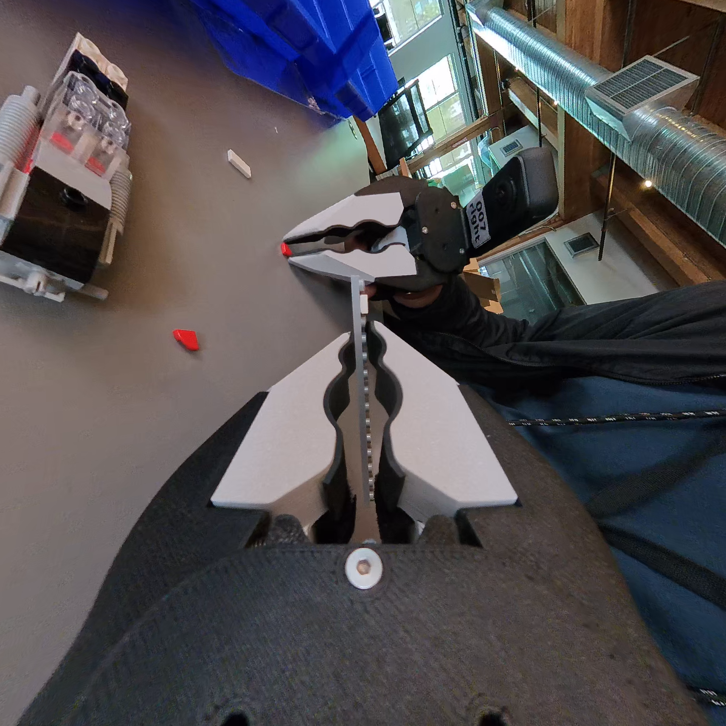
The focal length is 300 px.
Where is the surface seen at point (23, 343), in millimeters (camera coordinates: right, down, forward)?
(-90, -5, 81)

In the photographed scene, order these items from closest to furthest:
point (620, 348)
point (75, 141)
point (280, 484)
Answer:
point (280, 484) < point (75, 141) < point (620, 348)

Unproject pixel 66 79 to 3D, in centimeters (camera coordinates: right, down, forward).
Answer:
(-8.8, -8.4, 9.0)

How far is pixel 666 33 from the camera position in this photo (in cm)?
281.7

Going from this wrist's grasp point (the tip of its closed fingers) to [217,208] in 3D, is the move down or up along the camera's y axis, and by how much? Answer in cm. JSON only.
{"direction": "up", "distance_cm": 6.9}

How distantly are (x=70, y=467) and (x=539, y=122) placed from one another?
22.127 feet

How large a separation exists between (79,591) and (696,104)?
482.1cm

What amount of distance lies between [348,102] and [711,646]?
629mm

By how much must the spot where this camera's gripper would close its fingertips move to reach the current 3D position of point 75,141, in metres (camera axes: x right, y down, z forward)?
(-0.084, -0.049, -0.063)

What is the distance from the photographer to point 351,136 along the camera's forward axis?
1.851 ft

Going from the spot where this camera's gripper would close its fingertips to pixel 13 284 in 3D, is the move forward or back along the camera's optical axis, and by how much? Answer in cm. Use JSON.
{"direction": "back", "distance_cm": 7.5}

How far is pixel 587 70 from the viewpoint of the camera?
119.49 inches

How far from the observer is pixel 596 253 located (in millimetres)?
4495

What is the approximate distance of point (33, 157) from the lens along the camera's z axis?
0.08m

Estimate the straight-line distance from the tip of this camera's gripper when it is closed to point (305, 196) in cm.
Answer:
19.6

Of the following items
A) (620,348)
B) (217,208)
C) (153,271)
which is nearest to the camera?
(153,271)

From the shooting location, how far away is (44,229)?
2.91 inches

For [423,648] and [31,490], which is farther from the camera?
[31,490]

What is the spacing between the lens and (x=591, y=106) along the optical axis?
2.81m

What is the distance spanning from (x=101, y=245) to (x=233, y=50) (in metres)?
0.27

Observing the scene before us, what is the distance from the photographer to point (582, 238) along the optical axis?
15.506 ft

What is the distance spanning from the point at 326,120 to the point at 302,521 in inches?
21.16

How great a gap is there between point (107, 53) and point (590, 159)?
5892 mm

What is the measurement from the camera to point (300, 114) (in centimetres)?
33.9

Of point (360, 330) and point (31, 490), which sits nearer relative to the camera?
point (31, 490)

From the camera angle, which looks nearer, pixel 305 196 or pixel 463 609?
pixel 463 609

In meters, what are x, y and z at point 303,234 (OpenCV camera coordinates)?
(-0.042, -0.090, 0.214)
